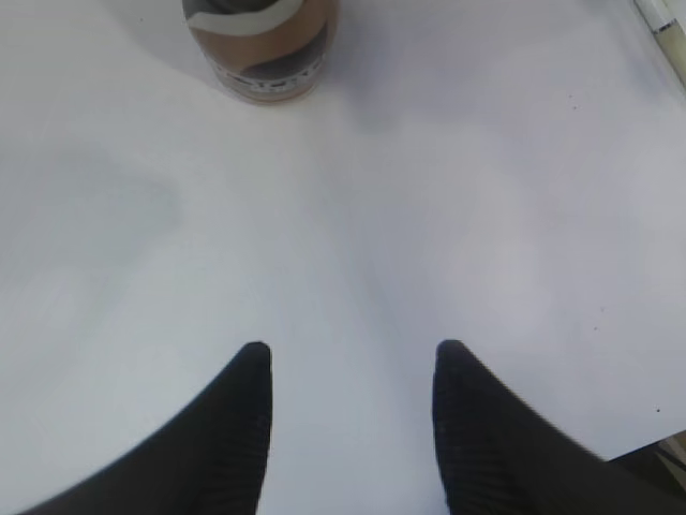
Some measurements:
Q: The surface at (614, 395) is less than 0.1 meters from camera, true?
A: Nope.
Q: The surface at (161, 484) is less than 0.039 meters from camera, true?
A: Nope.
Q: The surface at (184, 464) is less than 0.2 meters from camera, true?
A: Yep.
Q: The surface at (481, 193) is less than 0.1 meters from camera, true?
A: Nope.
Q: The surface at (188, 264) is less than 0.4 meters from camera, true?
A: Yep.
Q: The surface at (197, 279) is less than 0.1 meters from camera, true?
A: Nope.
